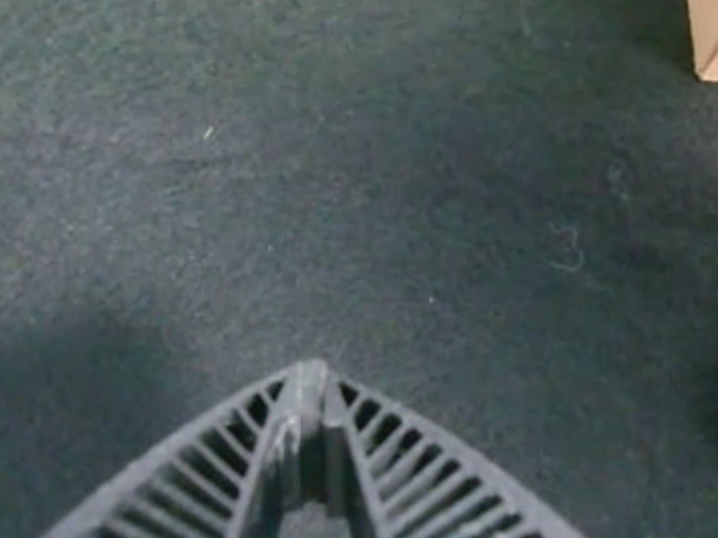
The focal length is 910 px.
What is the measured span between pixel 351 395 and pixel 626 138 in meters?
0.111

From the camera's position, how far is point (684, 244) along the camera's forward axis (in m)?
0.191

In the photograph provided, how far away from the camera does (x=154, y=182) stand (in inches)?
7.69

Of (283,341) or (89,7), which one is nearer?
(283,341)

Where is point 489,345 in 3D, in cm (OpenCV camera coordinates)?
(2.6, 1.5, 18.1)

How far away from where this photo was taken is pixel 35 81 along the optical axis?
8.07 inches

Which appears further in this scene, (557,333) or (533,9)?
(533,9)

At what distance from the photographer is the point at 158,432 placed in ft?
0.568

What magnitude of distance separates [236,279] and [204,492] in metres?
0.089

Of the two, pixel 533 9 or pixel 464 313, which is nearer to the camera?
pixel 464 313

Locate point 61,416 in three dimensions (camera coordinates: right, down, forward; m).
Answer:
(-0.055, 0.027, 0.174)

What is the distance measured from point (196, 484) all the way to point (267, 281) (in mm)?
88

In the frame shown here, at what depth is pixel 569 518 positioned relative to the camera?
16.7cm

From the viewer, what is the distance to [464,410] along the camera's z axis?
0.176 meters

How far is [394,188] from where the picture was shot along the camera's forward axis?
19.5cm

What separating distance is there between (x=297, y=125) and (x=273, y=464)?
0.105m

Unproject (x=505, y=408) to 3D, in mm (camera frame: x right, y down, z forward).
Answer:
(28, 27, 176)

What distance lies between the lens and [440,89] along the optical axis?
206mm

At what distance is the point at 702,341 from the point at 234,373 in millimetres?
94

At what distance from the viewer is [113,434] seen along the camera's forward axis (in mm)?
173

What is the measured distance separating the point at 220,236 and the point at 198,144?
0.076ft
